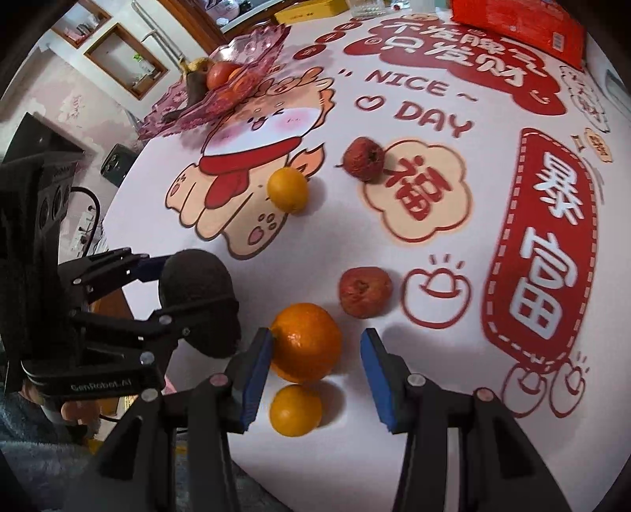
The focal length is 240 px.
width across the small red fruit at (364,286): 3 centimetres
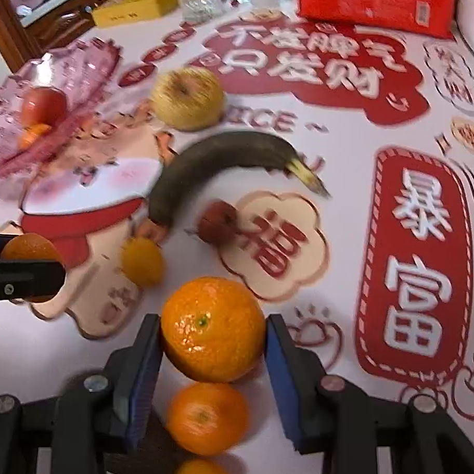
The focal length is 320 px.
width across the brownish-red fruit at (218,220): 3 centimetres
